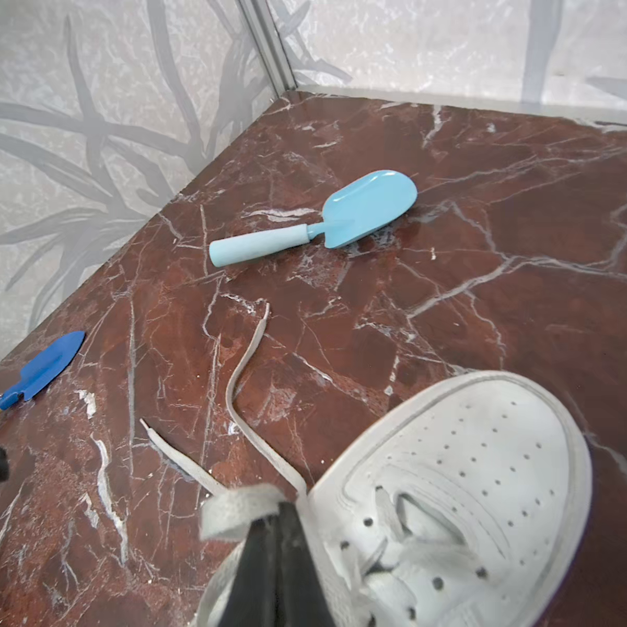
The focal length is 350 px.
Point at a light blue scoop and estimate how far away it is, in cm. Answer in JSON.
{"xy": [375, 199], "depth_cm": 31.7}
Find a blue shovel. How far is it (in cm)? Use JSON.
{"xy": [45, 367], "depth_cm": 43.8}
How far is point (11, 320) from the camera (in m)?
0.559
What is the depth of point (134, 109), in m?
0.523
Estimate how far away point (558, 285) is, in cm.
22.4
